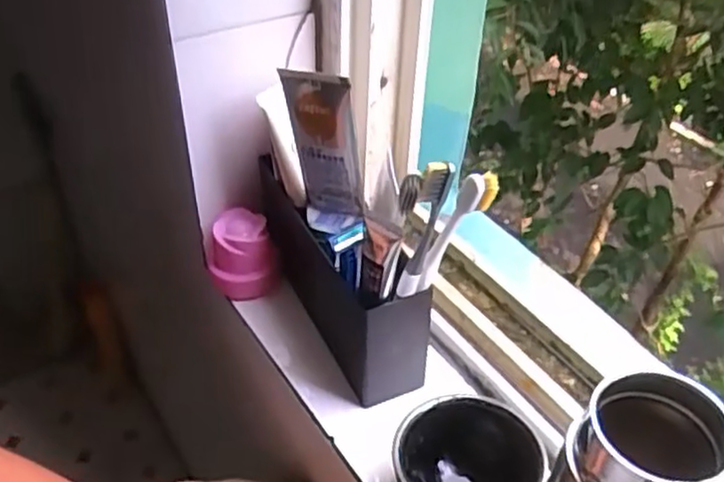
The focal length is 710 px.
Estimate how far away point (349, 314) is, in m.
0.508
